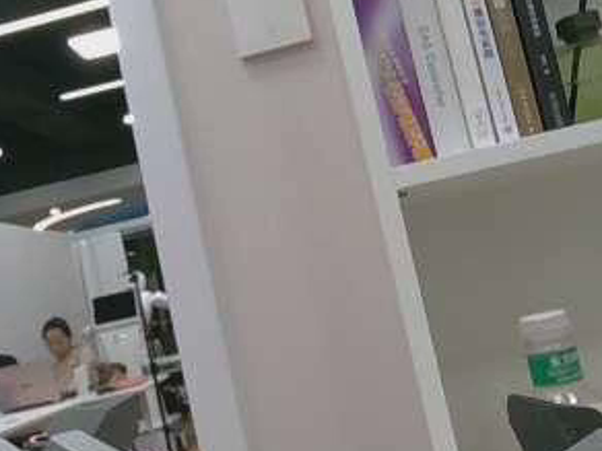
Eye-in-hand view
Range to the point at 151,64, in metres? Approximately 0.925 m
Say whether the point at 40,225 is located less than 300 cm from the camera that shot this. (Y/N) N
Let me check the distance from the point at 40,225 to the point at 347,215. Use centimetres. Approximately 631.7 cm
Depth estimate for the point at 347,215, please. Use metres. Approximately 0.909 m
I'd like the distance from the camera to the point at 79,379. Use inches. Approximately 167.0 in
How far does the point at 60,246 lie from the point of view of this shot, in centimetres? Approximately 724.9 cm
